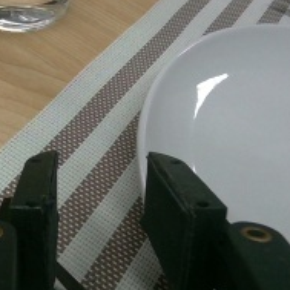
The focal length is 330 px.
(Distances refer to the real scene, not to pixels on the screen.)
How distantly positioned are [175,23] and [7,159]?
0.140 metres

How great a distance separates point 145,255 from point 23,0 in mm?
140

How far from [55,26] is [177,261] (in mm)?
157

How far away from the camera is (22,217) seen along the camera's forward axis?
0.226ft

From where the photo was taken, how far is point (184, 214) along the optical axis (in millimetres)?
76

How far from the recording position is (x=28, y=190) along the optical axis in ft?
0.248

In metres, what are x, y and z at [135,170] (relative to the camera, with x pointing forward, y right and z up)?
(0.148, -0.004, -0.011)

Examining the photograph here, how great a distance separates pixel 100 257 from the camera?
12.2 centimetres

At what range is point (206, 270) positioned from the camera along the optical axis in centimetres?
7.7

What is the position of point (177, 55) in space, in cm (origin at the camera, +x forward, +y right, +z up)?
(16.9, 1.4, 4.3)

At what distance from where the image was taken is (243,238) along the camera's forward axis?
0.239 ft

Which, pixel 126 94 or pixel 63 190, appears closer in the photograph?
pixel 63 190

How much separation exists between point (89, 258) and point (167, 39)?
14.0 cm

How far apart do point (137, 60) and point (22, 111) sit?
2.85 inches

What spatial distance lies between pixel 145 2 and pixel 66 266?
17.7cm

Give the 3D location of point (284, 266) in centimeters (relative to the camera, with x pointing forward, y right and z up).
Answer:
(6.6, 2.5, -2.2)

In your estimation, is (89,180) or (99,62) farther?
(99,62)

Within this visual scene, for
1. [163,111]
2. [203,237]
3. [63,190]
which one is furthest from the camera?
[163,111]

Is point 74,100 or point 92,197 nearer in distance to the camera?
point 92,197

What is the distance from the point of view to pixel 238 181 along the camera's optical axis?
0.157m

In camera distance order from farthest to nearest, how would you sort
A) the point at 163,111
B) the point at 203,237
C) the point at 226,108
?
the point at 226,108 → the point at 163,111 → the point at 203,237

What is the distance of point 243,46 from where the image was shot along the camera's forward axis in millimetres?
196

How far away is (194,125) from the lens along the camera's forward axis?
0.540ft
